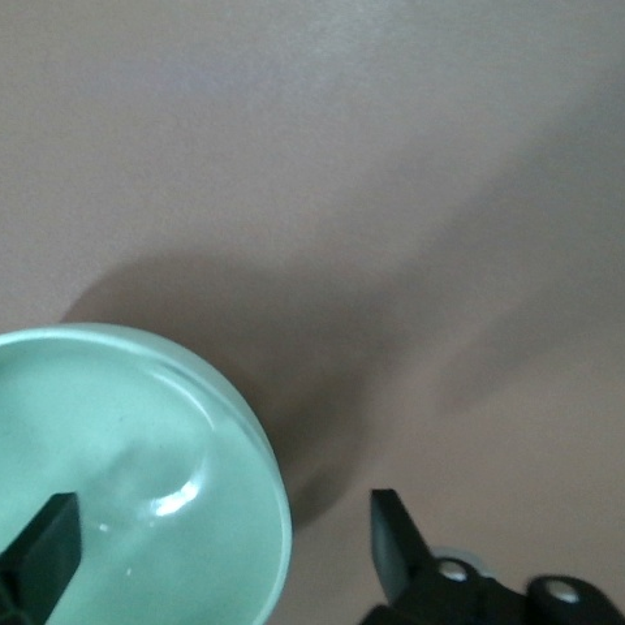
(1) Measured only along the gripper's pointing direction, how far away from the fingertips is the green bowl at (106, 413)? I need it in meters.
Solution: 0.027 meters
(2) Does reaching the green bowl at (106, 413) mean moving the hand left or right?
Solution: Left
